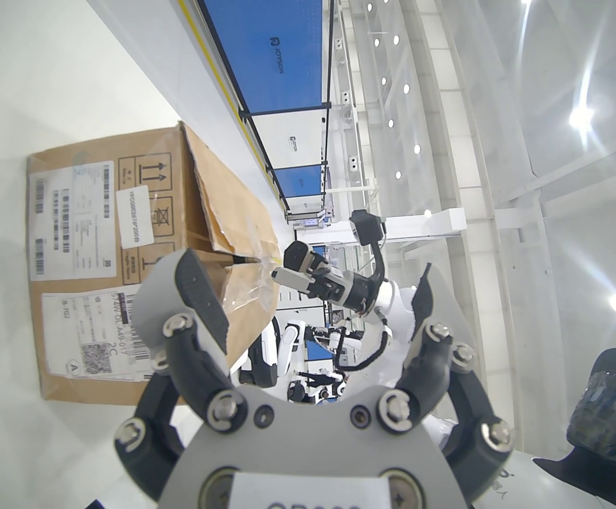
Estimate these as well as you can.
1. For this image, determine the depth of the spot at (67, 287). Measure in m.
0.19
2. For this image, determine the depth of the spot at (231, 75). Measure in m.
2.25
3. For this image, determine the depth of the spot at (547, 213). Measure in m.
3.75
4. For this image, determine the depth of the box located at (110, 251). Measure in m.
0.18
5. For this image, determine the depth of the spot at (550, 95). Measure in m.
3.18
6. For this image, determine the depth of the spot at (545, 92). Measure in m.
3.25
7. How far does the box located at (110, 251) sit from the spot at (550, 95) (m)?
5.48
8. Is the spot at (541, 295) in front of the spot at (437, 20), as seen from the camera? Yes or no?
yes
